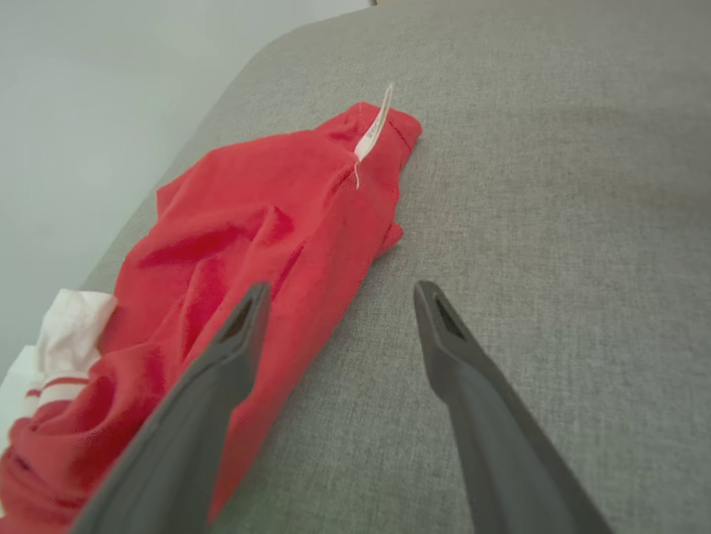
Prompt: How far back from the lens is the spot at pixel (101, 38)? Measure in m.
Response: about 0.413 m

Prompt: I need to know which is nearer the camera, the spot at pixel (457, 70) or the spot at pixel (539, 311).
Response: the spot at pixel (539, 311)

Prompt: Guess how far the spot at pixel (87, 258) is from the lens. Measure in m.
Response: about 0.412 m

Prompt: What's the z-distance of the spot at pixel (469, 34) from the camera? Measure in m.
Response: about 0.301 m

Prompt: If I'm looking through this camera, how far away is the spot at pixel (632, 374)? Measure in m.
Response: about 0.124 m

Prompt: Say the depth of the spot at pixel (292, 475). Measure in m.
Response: about 0.133 m

